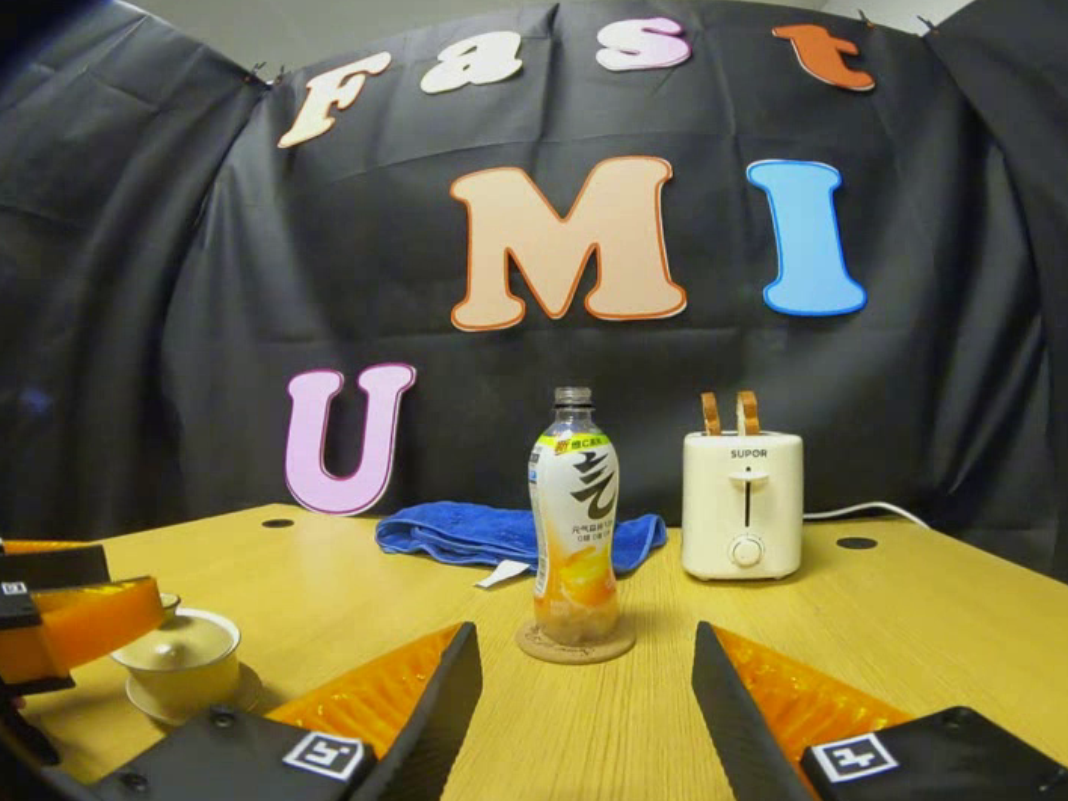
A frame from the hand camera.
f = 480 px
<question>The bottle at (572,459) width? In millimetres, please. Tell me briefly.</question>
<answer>The bottle at (572,459): about 56 mm.</answer>
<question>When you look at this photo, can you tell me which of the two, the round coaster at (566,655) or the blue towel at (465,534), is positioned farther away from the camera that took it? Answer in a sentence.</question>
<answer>The blue towel is more distant.</answer>
